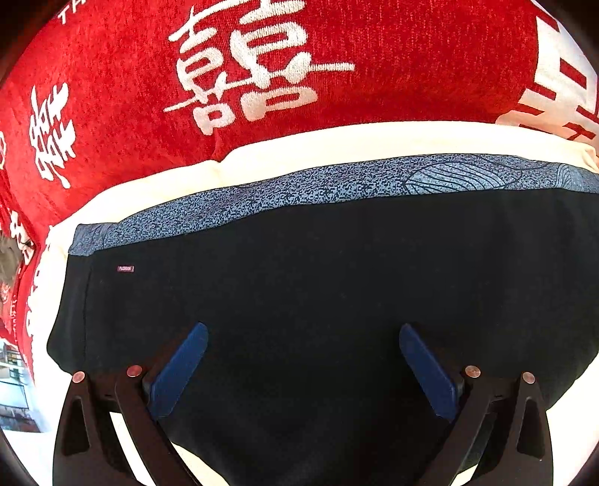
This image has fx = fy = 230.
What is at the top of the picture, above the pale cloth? red fabric with white characters
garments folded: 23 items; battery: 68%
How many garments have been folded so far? 23 items
Determine whether the point at <318, 284> is positioned at a distance of less than 180 millimetres from the camera. Write 1 for yes and 0 for no. 1
Pick the nearer of pixel <274, 188> and the cream sheet at <337, 142>. pixel <274, 188>
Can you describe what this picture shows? A two-fingered gripper with blue pads is held over a black garment with a blue patterned band, lying on a cream cloth in front of red fabric with white characters.
Is the camera closer to pixel <400, 134> than to pixel <155, 144>? Write 1 for yes and 0 for no. 1
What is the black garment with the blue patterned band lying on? a cream cloth
